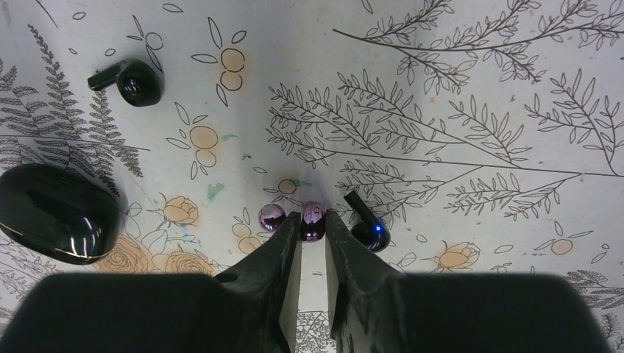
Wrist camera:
Q1. What's the z-distance of the glossy purple earbud at x=313, y=219 from the camera? Use cm.
A1. about 13.9 centimetres

Q2. Measure how far the black earbud at x=366, y=226 is from the gripper's fingertips. Use cm.
A2. about 2.5 centimetres

